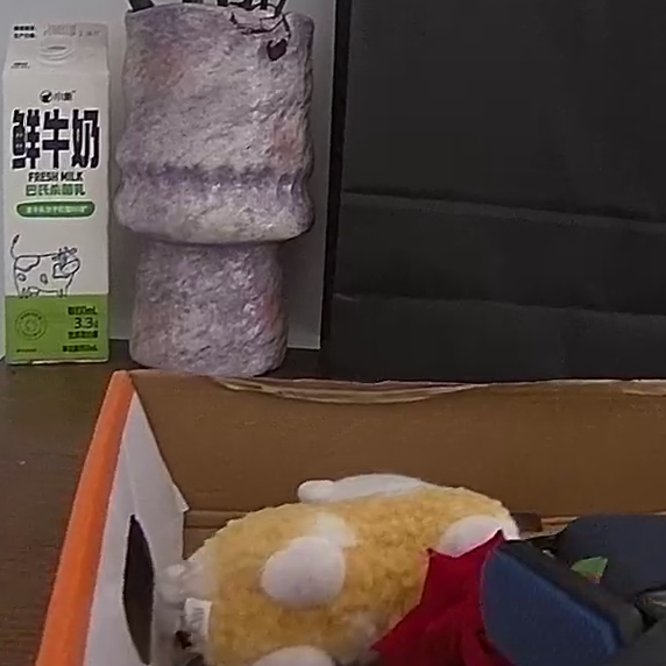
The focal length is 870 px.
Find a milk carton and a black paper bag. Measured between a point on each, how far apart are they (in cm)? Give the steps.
Milk carton: pixel (61, 61), depth: about 55.4 cm
Black paper bag: pixel (526, 66), depth: about 50.8 cm
Difference across the image: about 30.0 cm
Depth difference = 55.4 - 50.8 = 4.6 cm
Distance = sqrt(difference across the image^2 + depth difference^2) = sqrt(30.0^2 + 4.6^2) = 30.4 cm
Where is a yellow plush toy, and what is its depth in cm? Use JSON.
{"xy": [287, 597], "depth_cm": 21.9}
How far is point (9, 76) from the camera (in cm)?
54.6
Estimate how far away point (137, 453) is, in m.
0.323
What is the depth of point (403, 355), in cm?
55.2
